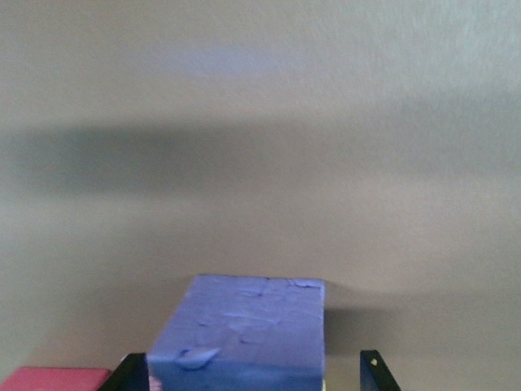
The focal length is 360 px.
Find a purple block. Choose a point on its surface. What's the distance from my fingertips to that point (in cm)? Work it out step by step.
Where the fingertips would meet: pixel (255, 356), depth ~ 16.4 cm
Purple block: pixel (236, 358), depth ~ 12.2 cm
Forward = object depth - fingertip depth = 12.2 - 16.4 = -4.2 cm
Right of the fingertips ~ -0.4 cm
Down from the fingertips ~ -1.4 cm
Straight-line distance = sqrt(forward**2 + right**2 + down**2) = sqrt((-4.2)**2 + (-0.4)**2 + (-1.4)**2) = 4.4 cm
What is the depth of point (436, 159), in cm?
14.3
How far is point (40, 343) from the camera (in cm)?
20.6
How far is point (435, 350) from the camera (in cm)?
17.5
